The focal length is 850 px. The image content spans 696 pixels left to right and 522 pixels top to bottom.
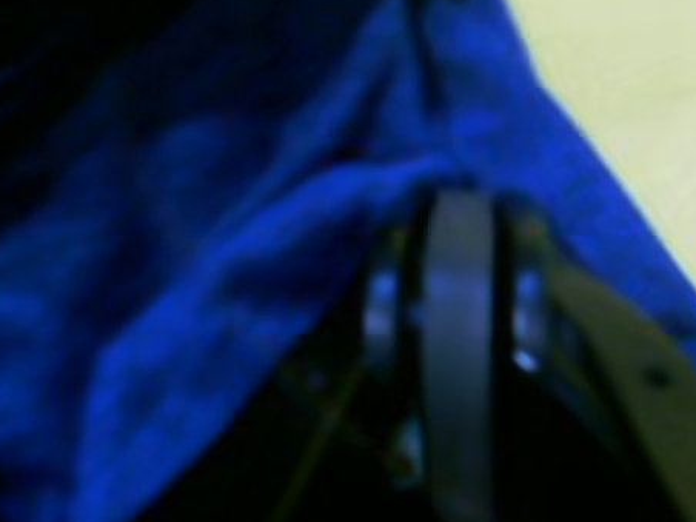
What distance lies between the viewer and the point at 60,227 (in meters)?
0.159

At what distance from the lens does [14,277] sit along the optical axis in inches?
6.27

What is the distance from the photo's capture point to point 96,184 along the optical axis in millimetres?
158

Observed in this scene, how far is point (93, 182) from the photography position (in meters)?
0.158

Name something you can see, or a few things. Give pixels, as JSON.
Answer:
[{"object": "fabric", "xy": [8, 207]}]

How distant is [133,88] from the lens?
15.6cm
